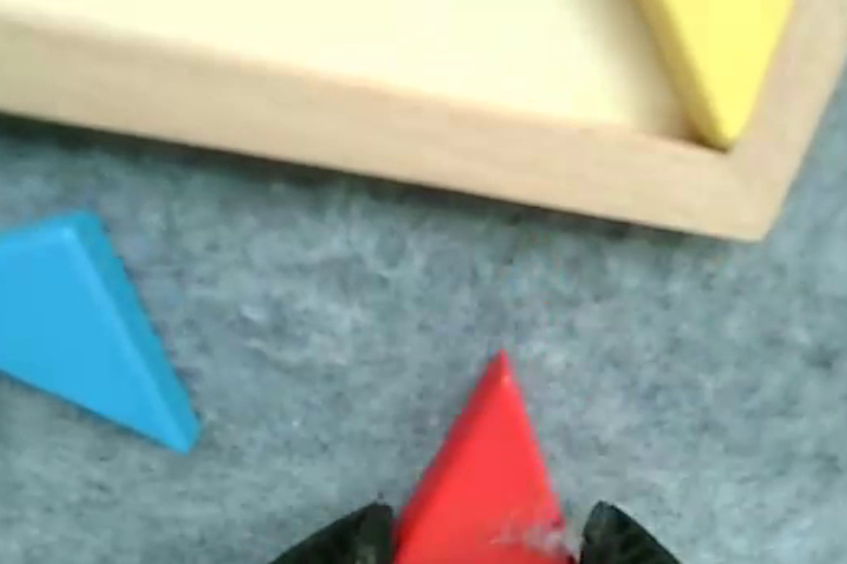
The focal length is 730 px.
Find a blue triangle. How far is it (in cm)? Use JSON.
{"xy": [49, 316], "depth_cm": 9.3}
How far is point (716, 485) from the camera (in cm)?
12.6
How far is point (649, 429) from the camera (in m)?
0.119
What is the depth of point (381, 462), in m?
0.119
